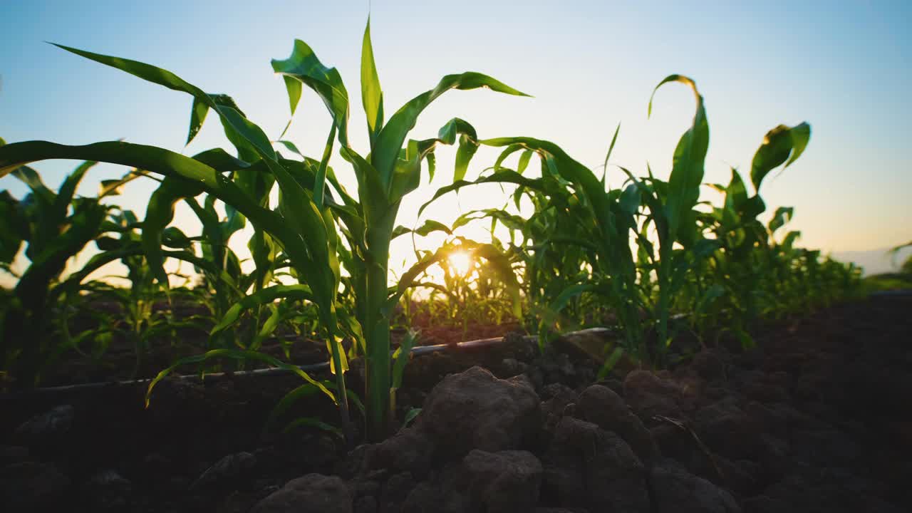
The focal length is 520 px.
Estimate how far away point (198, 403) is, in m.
0.659
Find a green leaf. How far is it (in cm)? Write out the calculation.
Pixel: (181, 85)
Opposite edges: (51, 43), (273, 151)
Apparent size = sqrt((273 - 51)^2 + (151 - 43)^2) = 247 px
True size ≈ 26.0 cm
Depth = focal length * true size / apparent size = 520 * 26.0 / 247 = 54.7 cm
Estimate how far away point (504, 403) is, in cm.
48.7
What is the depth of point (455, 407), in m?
0.491
